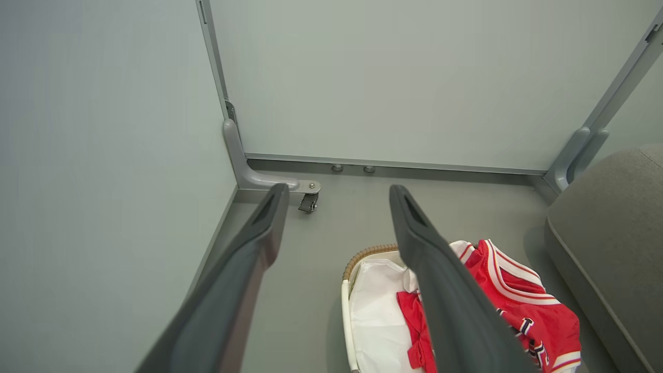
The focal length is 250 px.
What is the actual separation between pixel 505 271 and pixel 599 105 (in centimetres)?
57.2

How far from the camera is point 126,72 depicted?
26.4 centimetres

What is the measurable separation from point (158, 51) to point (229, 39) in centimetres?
25.8

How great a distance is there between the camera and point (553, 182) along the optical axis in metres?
0.742

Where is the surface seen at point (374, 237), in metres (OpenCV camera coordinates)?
(0.108, 0.146, 0.634)

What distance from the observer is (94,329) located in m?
0.238

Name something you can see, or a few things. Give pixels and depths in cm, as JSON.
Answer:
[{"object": "jersey", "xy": [522, 306], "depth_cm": 35.3}]

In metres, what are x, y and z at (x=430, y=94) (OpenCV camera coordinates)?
(0.239, -0.205, 0.612)

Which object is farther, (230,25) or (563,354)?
(230,25)

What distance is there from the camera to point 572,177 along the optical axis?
0.732m

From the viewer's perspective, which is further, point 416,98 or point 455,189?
point 455,189

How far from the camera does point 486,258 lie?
16.53 inches

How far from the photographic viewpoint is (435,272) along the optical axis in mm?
71

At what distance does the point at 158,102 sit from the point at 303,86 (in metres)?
0.343

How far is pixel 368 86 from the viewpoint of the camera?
0.600 m

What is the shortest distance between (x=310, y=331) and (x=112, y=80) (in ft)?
1.569

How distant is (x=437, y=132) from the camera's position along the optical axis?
2.229ft
